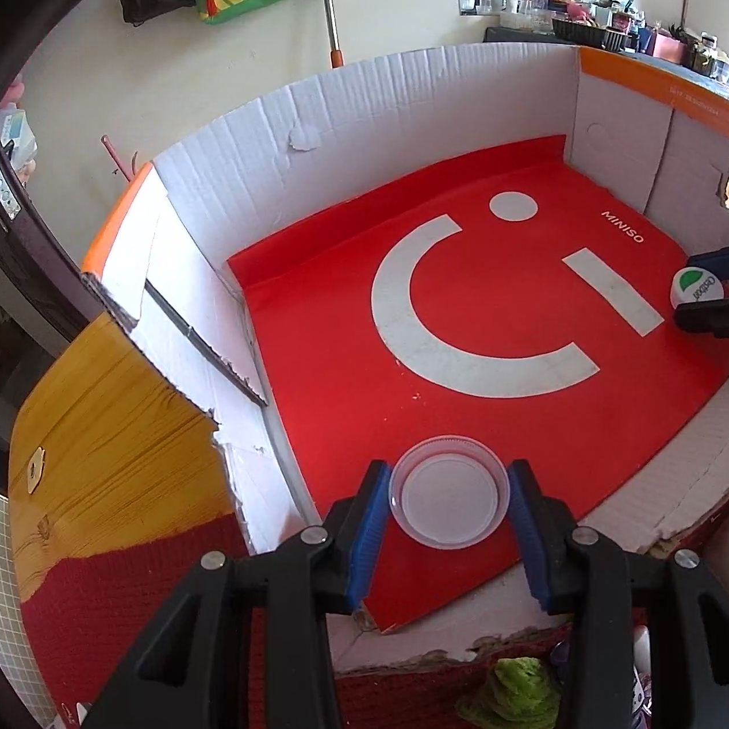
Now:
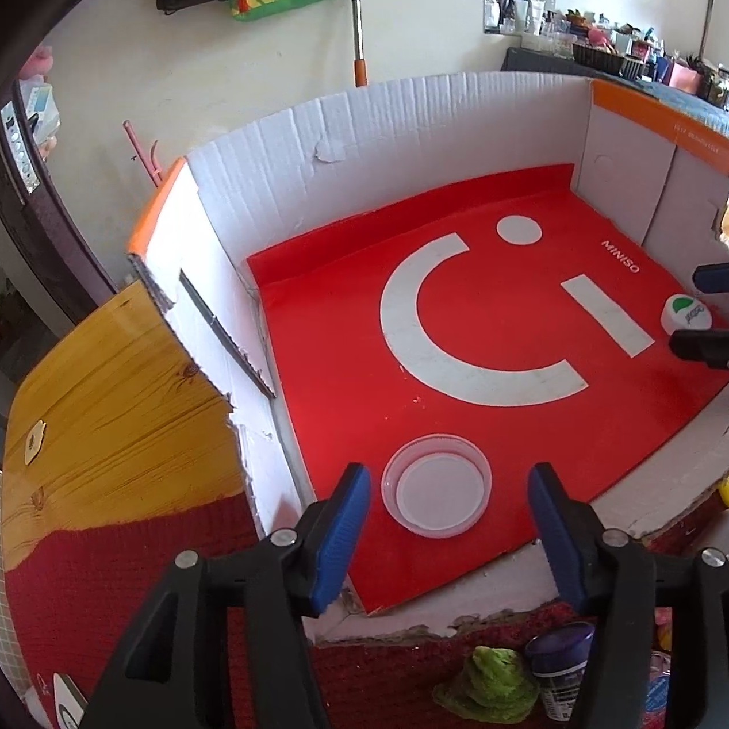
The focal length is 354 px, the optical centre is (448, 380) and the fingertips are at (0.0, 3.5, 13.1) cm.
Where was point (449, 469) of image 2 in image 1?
[456, 472]
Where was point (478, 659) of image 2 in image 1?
[501, 673]
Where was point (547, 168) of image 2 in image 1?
[537, 140]
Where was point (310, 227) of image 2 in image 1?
[291, 221]
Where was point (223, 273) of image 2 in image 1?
[201, 278]
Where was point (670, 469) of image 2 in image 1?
[693, 456]
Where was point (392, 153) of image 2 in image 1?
[372, 135]
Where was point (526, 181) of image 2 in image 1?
[516, 155]
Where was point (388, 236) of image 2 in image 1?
[375, 222]
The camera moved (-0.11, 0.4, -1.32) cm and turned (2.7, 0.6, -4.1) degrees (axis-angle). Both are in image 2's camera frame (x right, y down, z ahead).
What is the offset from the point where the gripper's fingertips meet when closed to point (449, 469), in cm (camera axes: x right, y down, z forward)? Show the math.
Same point in image 1: (456, 472)
Lens distortion: small
Corrected for the turn = (456, 472) rotated by (-2.7, -0.6, 4.1) degrees = (445, 490)
Disparity in y = 490 - 469 = 21 px
Pixels from centre = 490 - 380 = 110 px
Depth = (focal length · move down - pixels from centre · move ahead) / disparity = (354 · 0.4 - 110 · (-1.32)) / 21 = (141.6 - (-145.2)) / 21 = 286.8 / 21 = 13.7 cm
Right of the camera = (x - centre x) · depth / focal length = (449 - 448) · 13.7 / 354 = 0.0 cm
Down from the camera = (y - centre y) · depth / focal length = (469 - 380) · 13.7 / 354 = 3.4 cm
Offset = (right, down, depth) - fingertips = (0.0, 3.4, 13.7) - (0.0, 3.5, 13.1) = (0.0, -0.1, 0.6) cm
Between the fingers? maybe
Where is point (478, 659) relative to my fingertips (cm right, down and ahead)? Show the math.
Same point in image 1: (501, 673)
Lens distortion: too large to triangulate
Depth ≈ 9.3 cm
Right of the camera ≈ 1.0 cm
Down from the camera ≈ 9.6 cm
Offset = (right, down, depth) - fingertips = (1.0, 9.6, 9.3) - (0.0, 3.5, 13.1) = (1.0, 6.1, -3.8) cm
Between the fingers? no
